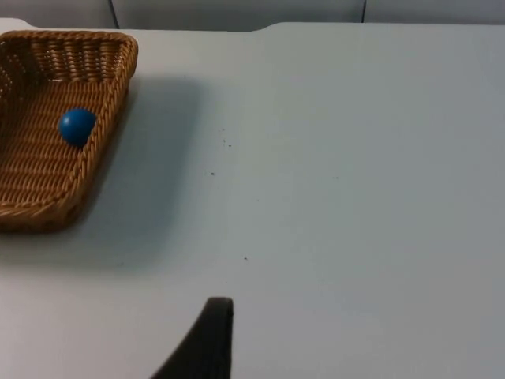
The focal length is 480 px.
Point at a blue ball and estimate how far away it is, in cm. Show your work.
Location: (77, 121)
Edge pixels: (68, 142), (83, 109)
Size in pixels = √((83 − 68)² + (142 − 109)²) = 36 px
Real size ≈ 4.0 cm
Depth = focal length × real size / size in pixels = 480 × 4.0 / 36 = 53.3 cm
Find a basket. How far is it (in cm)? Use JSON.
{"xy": [55, 73], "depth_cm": 63.8}
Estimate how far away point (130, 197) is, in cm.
51.8
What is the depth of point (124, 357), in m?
0.402
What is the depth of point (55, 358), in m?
0.404
